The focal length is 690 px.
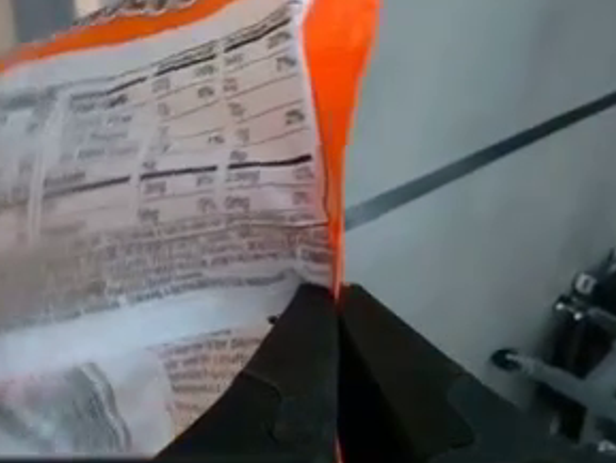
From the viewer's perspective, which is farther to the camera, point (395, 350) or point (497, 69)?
point (497, 69)

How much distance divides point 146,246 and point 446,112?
84.07 inches

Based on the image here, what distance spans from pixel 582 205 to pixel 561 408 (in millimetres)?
1105

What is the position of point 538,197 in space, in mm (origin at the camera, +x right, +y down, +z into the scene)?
(962, -147, 2943)

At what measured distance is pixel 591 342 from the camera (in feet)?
12.124

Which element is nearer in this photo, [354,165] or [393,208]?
[354,165]

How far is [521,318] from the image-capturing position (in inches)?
132.61

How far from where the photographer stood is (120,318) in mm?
134

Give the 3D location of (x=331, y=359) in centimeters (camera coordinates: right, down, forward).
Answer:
(0.3, 1.4, 7.9)

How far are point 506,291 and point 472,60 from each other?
1.255m

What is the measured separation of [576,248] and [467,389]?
12.129 ft

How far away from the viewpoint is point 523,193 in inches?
111.03

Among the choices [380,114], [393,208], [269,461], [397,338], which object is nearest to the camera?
[269,461]

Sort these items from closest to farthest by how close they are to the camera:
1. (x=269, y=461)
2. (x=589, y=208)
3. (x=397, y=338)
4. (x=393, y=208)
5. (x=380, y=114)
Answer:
(x=269, y=461) < (x=397, y=338) < (x=380, y=114) < (x=393, y=208) < (x=589, y=208)

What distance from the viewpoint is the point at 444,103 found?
7.058ft

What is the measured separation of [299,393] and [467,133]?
7.704ft

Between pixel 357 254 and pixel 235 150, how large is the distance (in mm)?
2025

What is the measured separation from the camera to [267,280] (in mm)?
119

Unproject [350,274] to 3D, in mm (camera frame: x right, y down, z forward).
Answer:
(128, 128, 2146)

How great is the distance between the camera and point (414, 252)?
238.7cm

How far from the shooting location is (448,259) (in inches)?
101.79

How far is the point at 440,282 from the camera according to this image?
8.549 feet

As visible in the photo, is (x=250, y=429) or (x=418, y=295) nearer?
(x=250, y=429)
